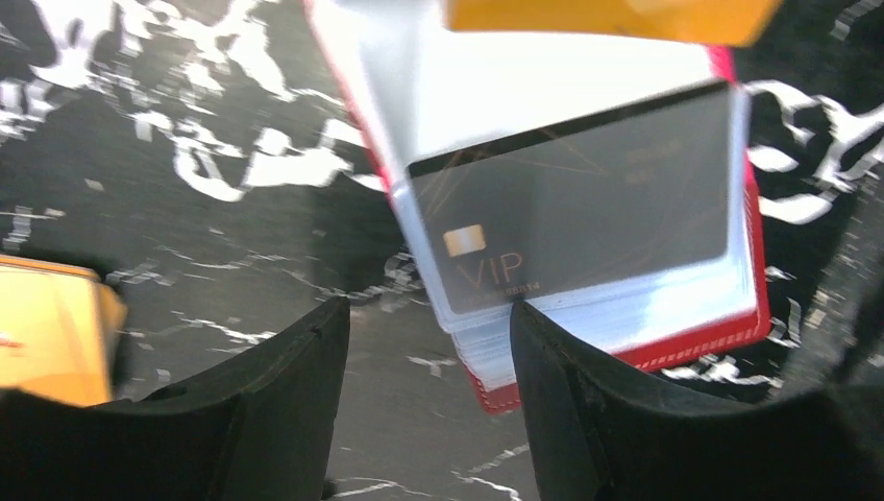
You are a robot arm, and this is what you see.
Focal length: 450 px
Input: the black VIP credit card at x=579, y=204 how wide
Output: Roughly 5.0 centimetres.
